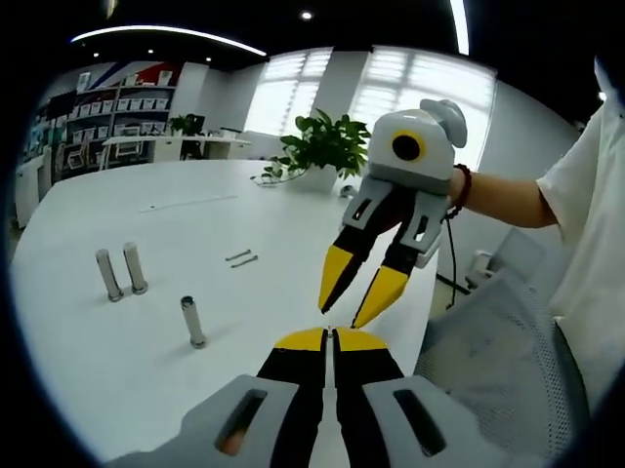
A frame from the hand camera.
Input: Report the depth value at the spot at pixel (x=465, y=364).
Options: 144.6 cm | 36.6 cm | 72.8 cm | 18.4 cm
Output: 18.4 cm
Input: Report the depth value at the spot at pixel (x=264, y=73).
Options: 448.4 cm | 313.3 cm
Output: 313.3 cm
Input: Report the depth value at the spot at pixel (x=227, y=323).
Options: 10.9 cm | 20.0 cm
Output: 20.0 cm
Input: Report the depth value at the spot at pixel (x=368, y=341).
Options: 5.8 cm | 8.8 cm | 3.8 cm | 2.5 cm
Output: 8.8 cm
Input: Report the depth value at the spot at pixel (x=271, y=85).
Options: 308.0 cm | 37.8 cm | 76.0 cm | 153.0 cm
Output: 308.0 cm
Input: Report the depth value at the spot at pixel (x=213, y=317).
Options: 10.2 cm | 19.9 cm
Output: 19.9 cm
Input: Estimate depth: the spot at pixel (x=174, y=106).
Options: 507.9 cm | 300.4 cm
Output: 300.4 cm
